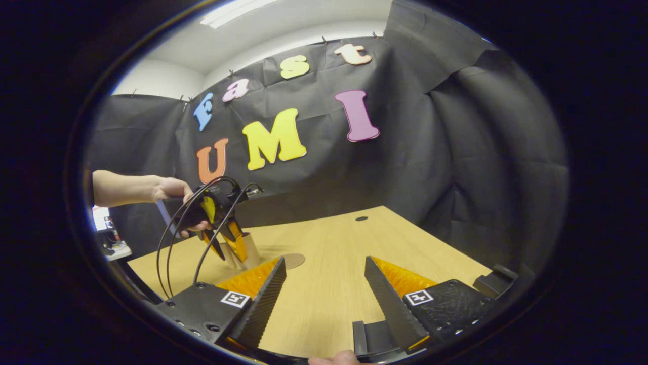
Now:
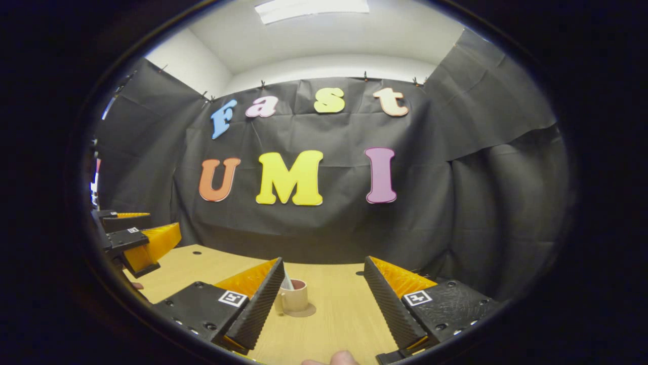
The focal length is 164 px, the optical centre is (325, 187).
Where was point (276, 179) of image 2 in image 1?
[261, 143]
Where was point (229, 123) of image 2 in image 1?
[210, 113]
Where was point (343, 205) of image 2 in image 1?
[327, 148]
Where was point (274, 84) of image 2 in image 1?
[241, 69]
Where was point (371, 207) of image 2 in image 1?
[355, 146]
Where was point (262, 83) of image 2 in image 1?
[231, 72]
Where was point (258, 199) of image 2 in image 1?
[250, 167]
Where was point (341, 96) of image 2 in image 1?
[304, 60]
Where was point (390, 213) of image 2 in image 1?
[378, 150]
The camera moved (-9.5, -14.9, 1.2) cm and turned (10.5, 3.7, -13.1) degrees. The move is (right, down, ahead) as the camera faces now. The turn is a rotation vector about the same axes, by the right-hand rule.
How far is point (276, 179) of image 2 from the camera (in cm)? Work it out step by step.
In image 1: (261, 143)
Lens distortion: too large to triangulate
Depth: about 83.0 cm
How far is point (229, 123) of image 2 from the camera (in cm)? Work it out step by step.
In image 1: (210, 113)
Lens distortion: too large to triangulate
Depth: about 98.9 cm
